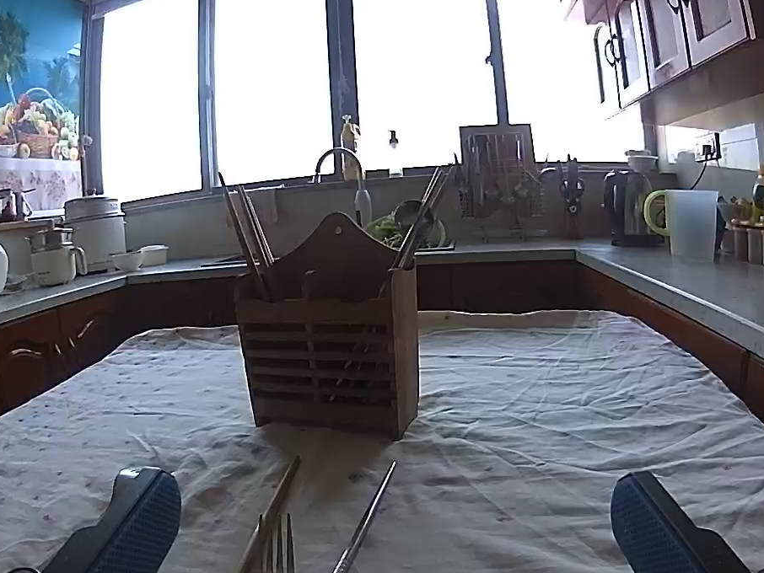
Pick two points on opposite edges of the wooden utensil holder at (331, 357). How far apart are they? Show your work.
Real size ≈ 19.0 cm
Opposite edges: (326, 216), (326, 425)
Apparent size = 425 - 216 = 209 px
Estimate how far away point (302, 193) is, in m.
2.003
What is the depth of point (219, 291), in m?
1.550
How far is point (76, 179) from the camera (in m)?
2.158
